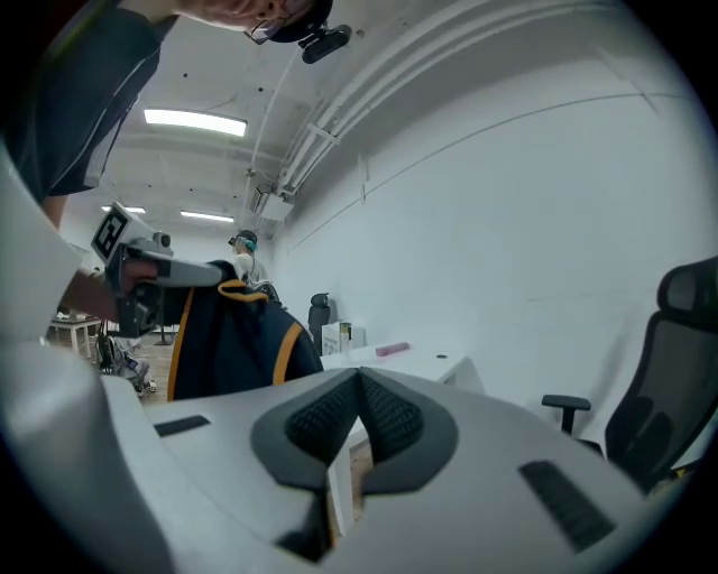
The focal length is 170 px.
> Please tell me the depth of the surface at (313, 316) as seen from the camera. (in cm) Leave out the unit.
192.4
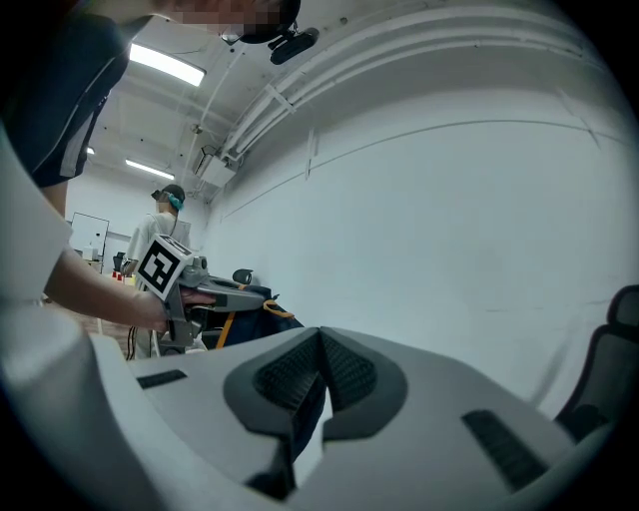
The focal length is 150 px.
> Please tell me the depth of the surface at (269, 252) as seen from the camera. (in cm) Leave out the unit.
142.9
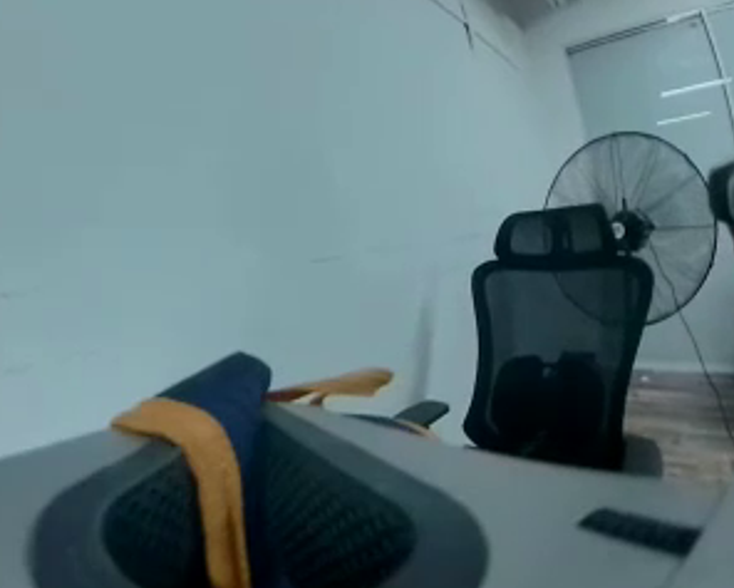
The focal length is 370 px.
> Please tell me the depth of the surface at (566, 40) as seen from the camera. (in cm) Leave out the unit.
240.8
